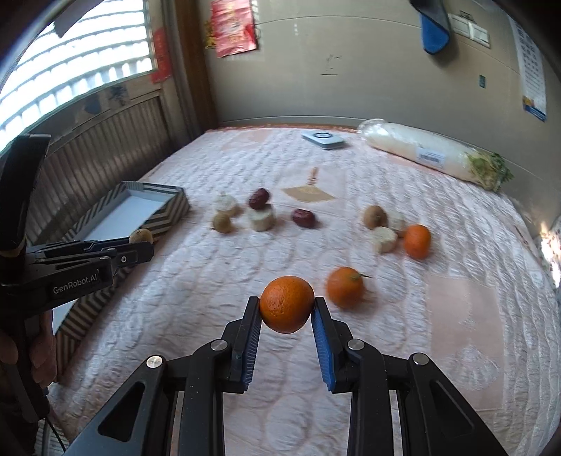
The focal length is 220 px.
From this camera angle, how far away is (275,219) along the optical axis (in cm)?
25.6

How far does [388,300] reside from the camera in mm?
168

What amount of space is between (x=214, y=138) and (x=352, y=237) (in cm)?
52.4

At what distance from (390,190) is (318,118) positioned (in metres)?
0.534

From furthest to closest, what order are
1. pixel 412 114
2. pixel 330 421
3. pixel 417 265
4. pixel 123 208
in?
pixel 412 114 → pixel 123 208 → pixel 417 265 → pixel 330 421

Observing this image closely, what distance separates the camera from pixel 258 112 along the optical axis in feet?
2.301

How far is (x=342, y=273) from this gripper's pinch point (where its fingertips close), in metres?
0.059

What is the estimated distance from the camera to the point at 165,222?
0.253m

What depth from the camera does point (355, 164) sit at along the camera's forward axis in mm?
344

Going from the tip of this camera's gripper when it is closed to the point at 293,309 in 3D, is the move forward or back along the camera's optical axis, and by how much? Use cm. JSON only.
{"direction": "back", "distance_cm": 2.8}

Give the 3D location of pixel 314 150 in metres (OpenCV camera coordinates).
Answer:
(0.066, -0.199, 0.400)

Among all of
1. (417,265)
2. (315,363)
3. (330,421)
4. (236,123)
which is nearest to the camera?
(330,421)

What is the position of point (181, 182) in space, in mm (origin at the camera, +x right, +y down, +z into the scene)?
(-190, -125, 362)

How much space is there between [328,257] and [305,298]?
11.1cm

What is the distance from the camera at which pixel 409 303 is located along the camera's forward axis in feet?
0.533

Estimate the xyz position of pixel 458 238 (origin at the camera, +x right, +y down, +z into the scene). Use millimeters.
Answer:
(220, -13, 203)

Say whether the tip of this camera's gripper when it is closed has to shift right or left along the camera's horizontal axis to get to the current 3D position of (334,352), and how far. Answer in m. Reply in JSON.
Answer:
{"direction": "right", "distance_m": 0.018}

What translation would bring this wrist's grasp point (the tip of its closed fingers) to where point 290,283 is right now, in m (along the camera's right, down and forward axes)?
(0.003, -0.019, -0.023)

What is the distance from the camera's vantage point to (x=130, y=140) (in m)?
0.465

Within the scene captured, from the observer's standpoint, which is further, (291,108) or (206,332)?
(291,108)

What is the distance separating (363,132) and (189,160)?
394mm

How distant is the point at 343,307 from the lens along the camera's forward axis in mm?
162

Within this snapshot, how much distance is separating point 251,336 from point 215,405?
0.040m

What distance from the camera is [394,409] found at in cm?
9.8

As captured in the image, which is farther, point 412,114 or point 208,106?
point 208,106

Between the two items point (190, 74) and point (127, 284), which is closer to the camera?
point (127, 284)

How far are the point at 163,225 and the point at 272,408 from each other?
9.53 inches
